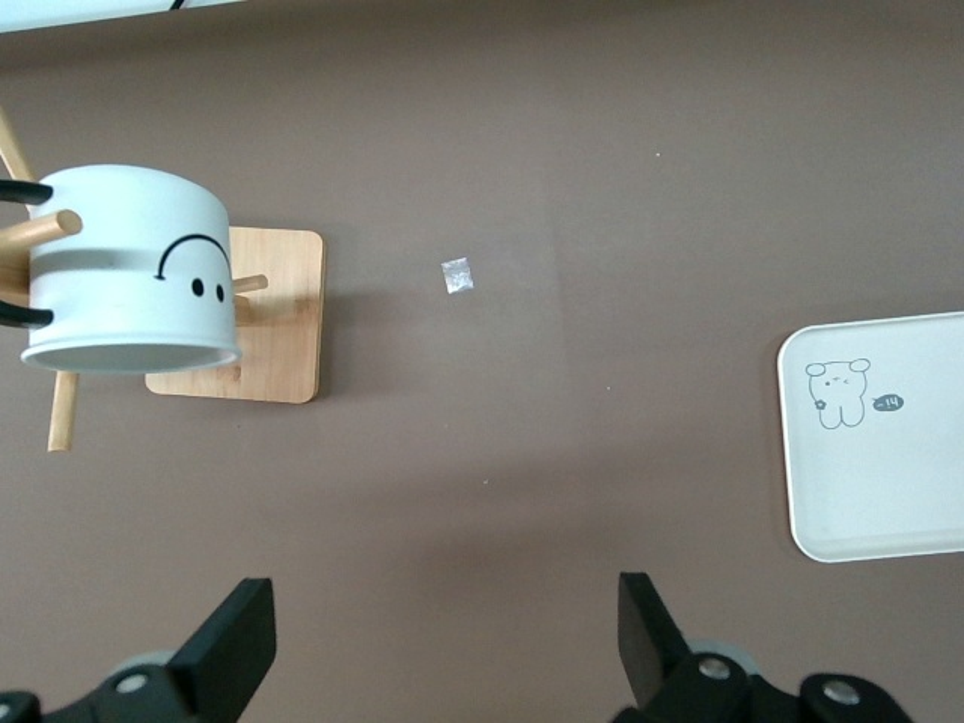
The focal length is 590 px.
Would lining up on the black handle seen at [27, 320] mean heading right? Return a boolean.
false
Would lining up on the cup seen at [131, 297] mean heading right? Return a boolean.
false
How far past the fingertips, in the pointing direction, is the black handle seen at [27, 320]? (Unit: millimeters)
87 millimeters
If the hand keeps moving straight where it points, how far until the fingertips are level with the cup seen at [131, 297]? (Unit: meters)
0.102 meters
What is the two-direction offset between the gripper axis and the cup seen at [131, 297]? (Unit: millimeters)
149 millimeters to the left and 85 millimeters up
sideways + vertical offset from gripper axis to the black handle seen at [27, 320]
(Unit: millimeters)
184 millimeters to the left and 75 millimeters up
